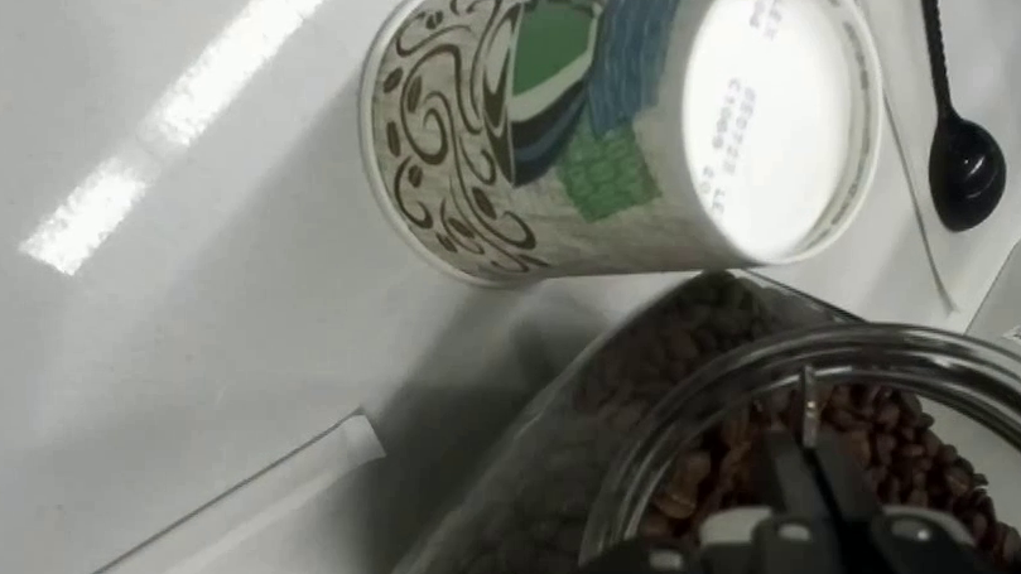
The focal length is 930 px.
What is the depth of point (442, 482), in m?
0.284
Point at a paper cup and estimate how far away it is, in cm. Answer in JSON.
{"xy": [621, 119], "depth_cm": 18.5}
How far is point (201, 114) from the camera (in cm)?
22.2
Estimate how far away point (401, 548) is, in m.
0.279
